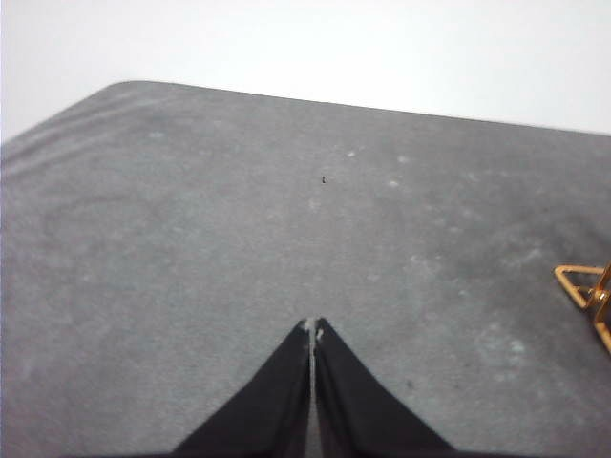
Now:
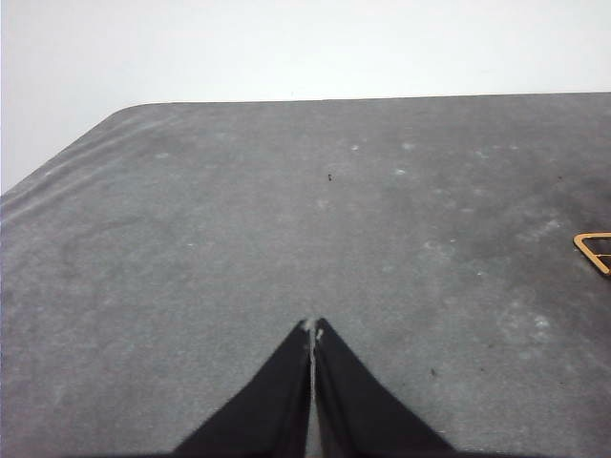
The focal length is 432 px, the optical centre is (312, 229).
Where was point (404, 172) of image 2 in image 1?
[397, 184]
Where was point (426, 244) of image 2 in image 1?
[412, 258]
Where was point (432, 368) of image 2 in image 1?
[409, 381]
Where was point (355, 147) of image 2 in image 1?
[351, 153]
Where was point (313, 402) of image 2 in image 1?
on the gripper
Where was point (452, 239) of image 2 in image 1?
[439, 256]
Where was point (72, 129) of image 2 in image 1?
[63, 96]
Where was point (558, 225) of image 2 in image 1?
[540, 255]
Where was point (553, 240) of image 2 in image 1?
[534, 269]
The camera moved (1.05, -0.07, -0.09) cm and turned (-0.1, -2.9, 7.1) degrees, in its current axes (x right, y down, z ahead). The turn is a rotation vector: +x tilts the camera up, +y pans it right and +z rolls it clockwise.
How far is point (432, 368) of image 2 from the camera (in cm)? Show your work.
Same point in image 1: (409, 381)
Lens distortion: small
Without the rotation = (409, 381) rotated by (0.1, 2.9, -7.1) degrees = (450, 368)
Disparity in x = 450 − 432 = 18 px
Pixels from centre = 450 − 312 = 138 px
Depth = (focal length × move right − pixels from centre × move ahead) ÷ disparity = (432 × 1.05 − 138 × (-0.09)) ÷ 18 = (453.6 − (-12.42)) ÷ 18 = 466.02 ÷ 18 = 25.9 cm
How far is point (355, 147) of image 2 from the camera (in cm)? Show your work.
Same point in image 1: (351, 153)
Lens distortion: small
Without the rotation = (351, 153) rotated by (0.1, 2.9, -7.1) degrees = (363, 146)
Disparity in x = 363 − 355 = 8 px, too small to triangulate
Estimated depth ≈ 54.0 cm
